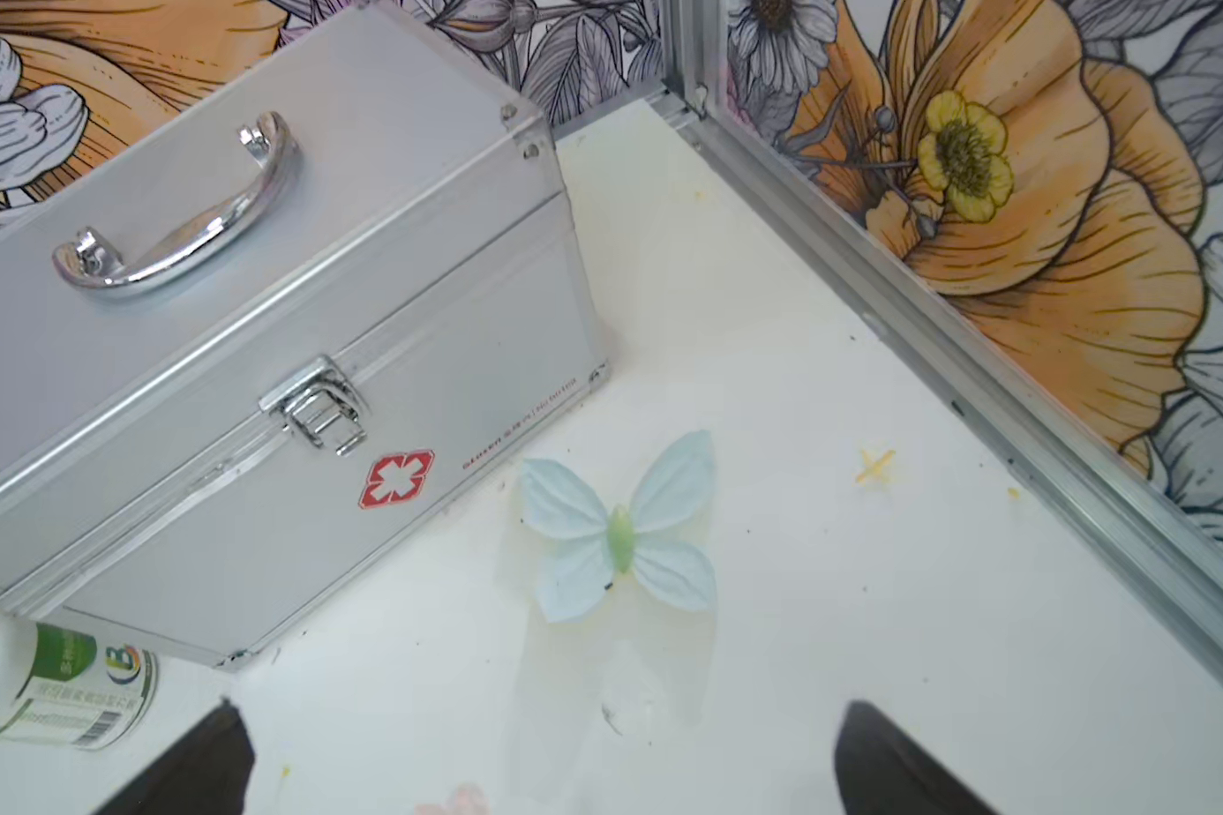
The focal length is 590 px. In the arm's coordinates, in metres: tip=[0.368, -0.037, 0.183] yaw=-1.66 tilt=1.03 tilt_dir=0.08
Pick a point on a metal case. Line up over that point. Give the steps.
Metal case: at (221, 351)
Spot straight below the gripper: (656, 759)
Gap right in the picture ~ -0.121 m
Gap up in the picture ~ 0.107 m
Picture right, in the arm's axes = (cos(yaw), sin(yaw)) = (cos(-1.66), sin(-1.66)) = (-0.089, -0.996)
Picture up, in the arm's axes = (-sin(yaw), cos(yaw)) = (0.996, -0.089)
Move = gap right * picture right + gap up * picture up = -0.121 * (-0.089, -0.996) + 0.107 * (0.996, -0.089) = (0.117, 0.111) m
Goal = tip + move = (0.368, -0.037) + (0.117, 0.111) = (0.485, 0.074) m
Distance to move = sqrt(0.117**2 + 0.111**2) = 0.161 m
Lined up to begin with (within 0.02 m)? 0.161 >= 0.02, so no
